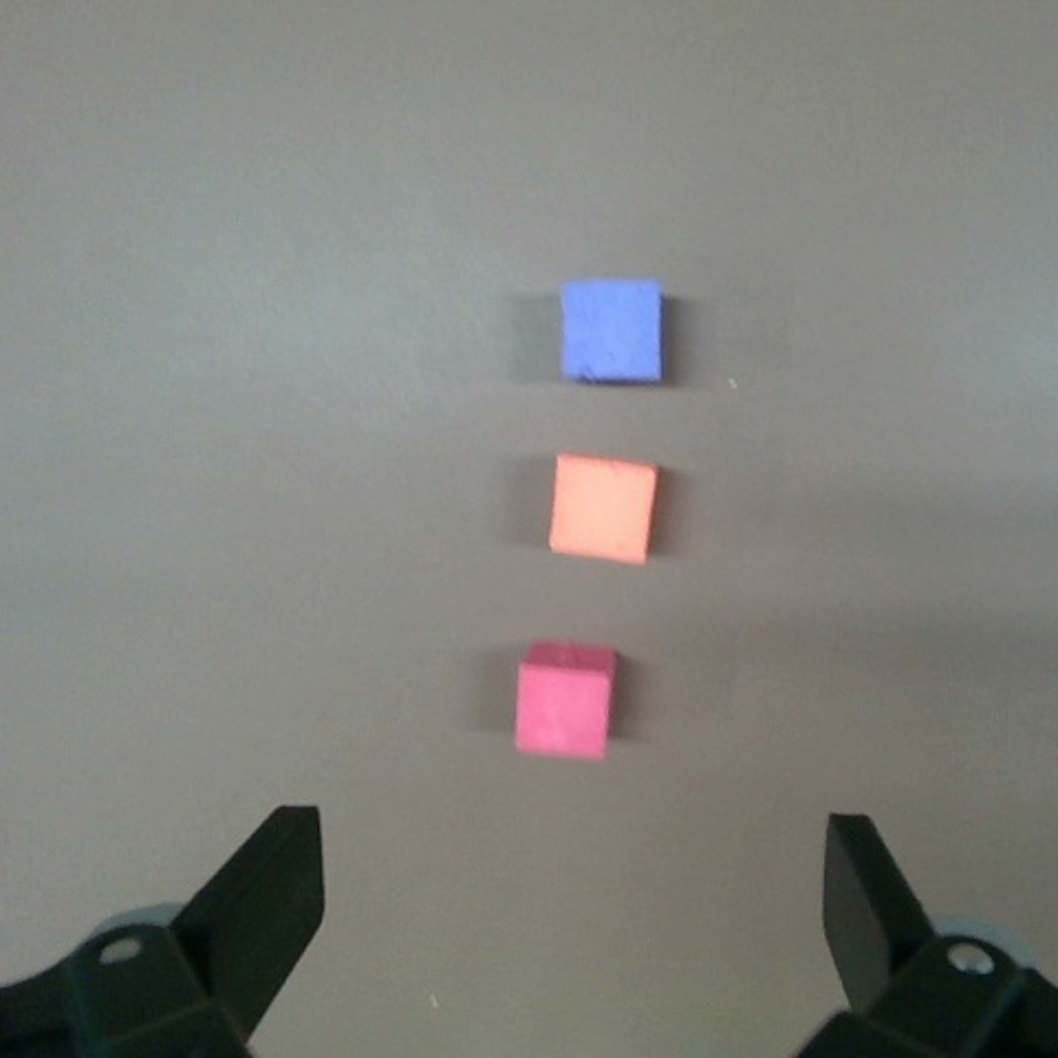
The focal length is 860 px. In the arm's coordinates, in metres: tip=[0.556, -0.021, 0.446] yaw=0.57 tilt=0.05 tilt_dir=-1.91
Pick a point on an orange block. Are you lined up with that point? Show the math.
Orange block: at (605, 497)
Where the gripper would land: (638, 551)
Error right in the picture ≈ -0.019 m
Error up in the picture ≈ 0.044 m
Picture right, in the arm's axes = (cos(yaw), sin(yaw)) = (cos(0.57), sin(0.57)) = (0.842, 0.540)
Picture up, in the arm's axes = (-sin(yaw), cos(yaw)) = (-0.540, 0.842)
Move = error right * picture right + error up * picture up = -0.019 * (0.842, 0.540) + 0.044 * (-0.540, 0.842) = (-0.040, 0.027) m
New position = tip + move = (0.556, -0.021) + (-0.040, 0.027) = (0.516, 0.006) m
Distance to move = sqrt((-0.040)^2 + 0.027^2) = 0.048 m
Lined up (within 0.02 m)? 0.048 >= 0.02, so no
